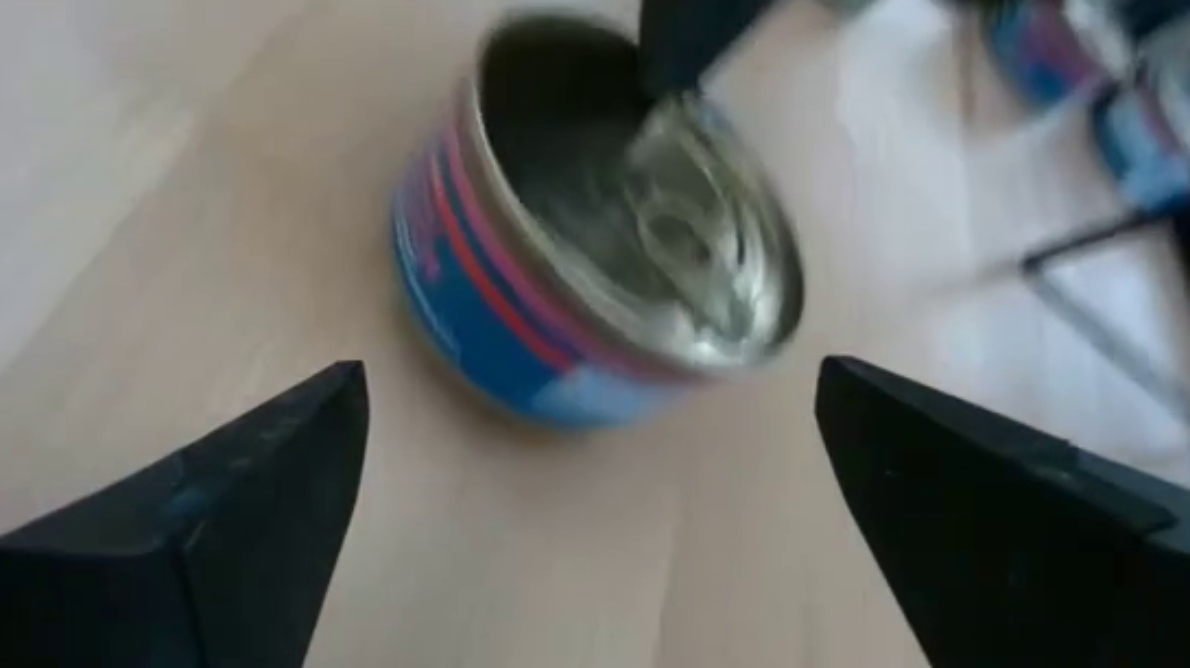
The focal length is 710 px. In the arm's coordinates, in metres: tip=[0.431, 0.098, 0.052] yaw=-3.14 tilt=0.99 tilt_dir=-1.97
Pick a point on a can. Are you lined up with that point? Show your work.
Can: pixel (586, 239)
Going straight down, the gripper lands at: (432, 477)
Error right in the image ≈ 0.008 m
Error up in the image ≈ 0.037 m
Image right, in the arm's axes = (cos(yaw), sin(yaw)) = (cos(-3.14), sin(-3.14)) = (-1.000, -0.002)
Image up, in the arm's axes = (-sin(yaw), cos(yaw)) = (0.002, -1.000)
Move = error right × image right + error up × image up = 0.008 × (-1.000, -0.002) + 0.037 × (0.002, -1.000) = (-0.008, -0.037) m
Target = tip + move = (0.431, 0.098) + (-0.008, -0.037) = (0.423, 0.061) m
Distance to move = √((-0.008)² + (-0.037)²) = 0.038 m
Lined up (within 0.02 m)? 0.038 ≥ 0.02, so no
